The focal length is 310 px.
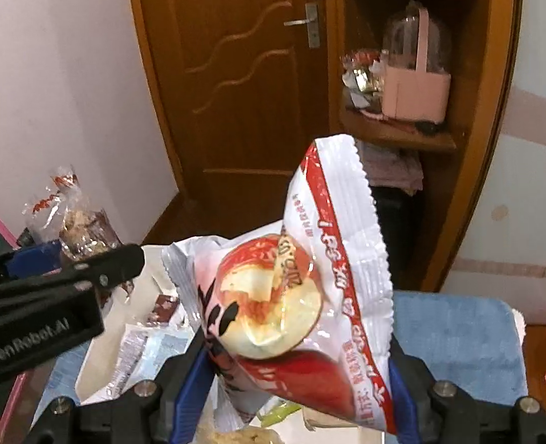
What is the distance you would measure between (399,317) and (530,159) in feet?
1.815

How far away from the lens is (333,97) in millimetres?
1198

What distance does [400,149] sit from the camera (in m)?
1.045

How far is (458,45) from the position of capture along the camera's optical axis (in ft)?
1.791

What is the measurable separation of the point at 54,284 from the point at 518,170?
2.745 ft

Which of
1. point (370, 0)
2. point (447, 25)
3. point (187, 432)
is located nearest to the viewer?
point (187, 432)

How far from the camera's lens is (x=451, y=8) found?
528 mm

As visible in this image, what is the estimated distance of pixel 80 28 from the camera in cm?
83.3

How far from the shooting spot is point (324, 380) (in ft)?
0.269

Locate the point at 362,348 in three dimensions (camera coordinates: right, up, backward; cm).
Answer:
(2.6, -3.7, -8.3)

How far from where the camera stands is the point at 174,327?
1.245 ft

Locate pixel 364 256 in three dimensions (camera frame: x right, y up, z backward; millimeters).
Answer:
(27, -10, -88)

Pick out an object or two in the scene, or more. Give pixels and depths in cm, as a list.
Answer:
- blue worktop [455,344]: 32.4 cm
- white-and-red apple-print snack bag [293,303]: 8.7 cm

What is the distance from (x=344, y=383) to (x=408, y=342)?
1.031 feet

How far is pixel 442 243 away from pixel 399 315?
49.7 centimetres

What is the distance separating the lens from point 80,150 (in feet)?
3.274

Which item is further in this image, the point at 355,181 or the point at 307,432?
the point at 307,432

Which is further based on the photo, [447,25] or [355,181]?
[447,25]
